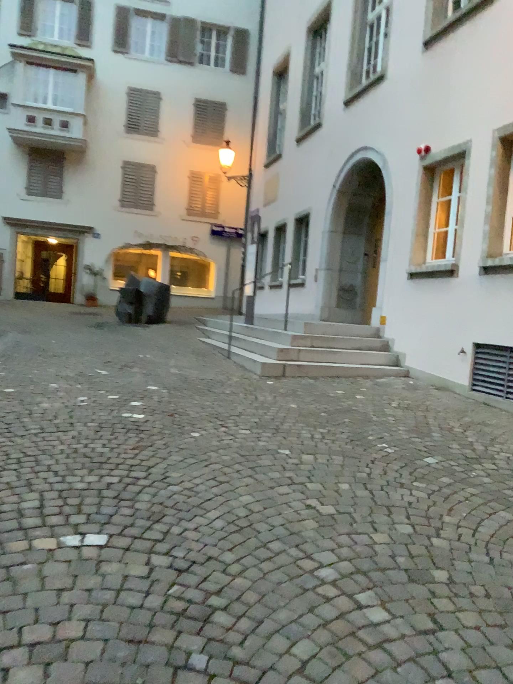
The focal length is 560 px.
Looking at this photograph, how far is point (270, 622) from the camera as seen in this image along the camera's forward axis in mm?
2113

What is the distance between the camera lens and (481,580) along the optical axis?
2512 mm

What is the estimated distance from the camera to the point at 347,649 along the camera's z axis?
2.01m

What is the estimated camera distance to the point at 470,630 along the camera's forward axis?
7.09 ft

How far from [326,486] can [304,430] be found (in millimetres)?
1156

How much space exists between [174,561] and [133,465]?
1.18 metres

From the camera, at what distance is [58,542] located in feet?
8.30

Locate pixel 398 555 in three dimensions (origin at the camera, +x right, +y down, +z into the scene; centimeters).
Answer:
(68, 105, 268)

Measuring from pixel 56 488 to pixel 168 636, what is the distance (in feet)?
4.54

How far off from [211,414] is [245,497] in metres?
1.68

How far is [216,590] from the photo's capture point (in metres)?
2.29

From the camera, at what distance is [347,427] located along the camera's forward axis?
4.76 m

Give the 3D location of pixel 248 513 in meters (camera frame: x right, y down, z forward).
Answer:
(-0.04, 0.96, 3.03)

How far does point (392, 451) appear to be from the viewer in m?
4.21

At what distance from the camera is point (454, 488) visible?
357 cm

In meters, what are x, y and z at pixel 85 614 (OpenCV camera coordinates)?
(-0.62, 1.02, 2.05)

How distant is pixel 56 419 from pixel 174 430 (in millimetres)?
903
